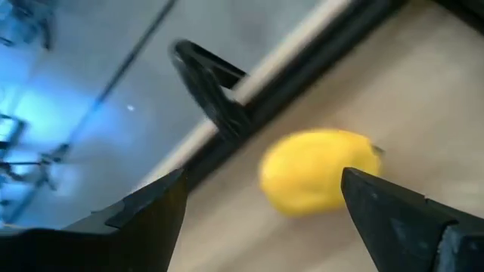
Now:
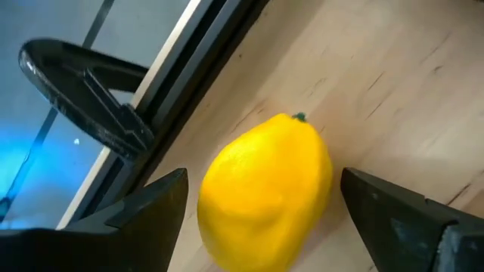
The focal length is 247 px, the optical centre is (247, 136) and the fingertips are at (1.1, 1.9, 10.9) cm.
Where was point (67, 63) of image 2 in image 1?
[197, 61]
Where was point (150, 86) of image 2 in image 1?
[254, 91]
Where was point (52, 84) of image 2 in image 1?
[193, 77]
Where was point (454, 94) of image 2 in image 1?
out of view
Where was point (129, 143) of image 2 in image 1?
[233, 129]
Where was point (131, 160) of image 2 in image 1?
[231, 142]
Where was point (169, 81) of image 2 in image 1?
[268, 91]
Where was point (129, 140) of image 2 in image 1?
[233, 127]
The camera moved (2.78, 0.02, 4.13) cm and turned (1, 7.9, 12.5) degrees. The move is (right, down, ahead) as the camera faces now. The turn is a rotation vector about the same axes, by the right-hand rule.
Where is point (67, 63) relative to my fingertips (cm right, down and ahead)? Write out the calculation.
Match in image 1: (197, 61)
Lens distortion: small
Without the rotation = (197, 61) rotated by (-1, -7.9, -12.5) degrees = (145, 79)
Disparity in x = 145 - 67 = 78 px
Pixels from centre = 145 - 247 = -102 px
Depth = (focal length * move right - pixels from centre * move ahead) / disparity = (247 * 2.78 - (-102) * 4.13) / 78 = (686.66 - (-421.26)) / 78 = 1107.92 / 78 = 14.2 cm
Right of the camera ~ -10.5 cm
Down from the camera ~ -4.3 cm
From the fingertips = (right, down, depth) - fingertips = (-10.5, -4.3, 14.2) - (1.1, 1.9, 10.9) = (-11.6, -6.2, 3.3) cm
Would the fingertips close on that exact spot? no
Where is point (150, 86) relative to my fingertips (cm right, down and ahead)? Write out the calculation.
Match in image 1: (254, 91)
Lens distortion: small
Without the rotation = (254, 91) rotated by (-1, -7.9, -12.5) degrees = (211, 98)
Disparity in x = 211 - 150 = 61 px
Pixels from centre = 211 - 247 = -36 px
Depth = (focal length * move right - pixels from centre * move ahead) / disparity = (247 * 2.78 - (-36) * 4.13) / 61 = (686.66 - (-148.68)) / 61 = 835.34 / 61 = 13.7 cm
Right of the camera = (x - centre x) * depth / focal length = (150 - 247) * 13.7 / 247 = -5.4 cm
Down from the camera = (y - centre y) * depth / focal length = (86 - 136) * 13.7 / 247 = -2.8 cm
From the fingertips = (right, down, depth) - fingertips = (-5.4, -2.8, 13.7) - (1.1, 1.9, 10.9) = (-6.5, -4.7, 2.8) cm
Would the fingertips close on that exact spot? no
